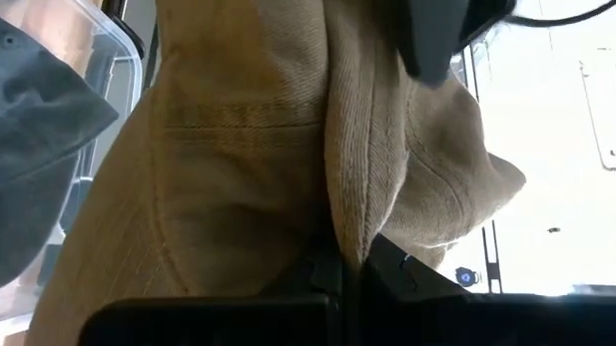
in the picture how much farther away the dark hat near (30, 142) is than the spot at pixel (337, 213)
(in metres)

0.13

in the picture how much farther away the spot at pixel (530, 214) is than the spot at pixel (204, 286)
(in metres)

3.09

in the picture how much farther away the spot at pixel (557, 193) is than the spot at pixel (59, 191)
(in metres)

2.79

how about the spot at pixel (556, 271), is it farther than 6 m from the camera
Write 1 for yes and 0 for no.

0

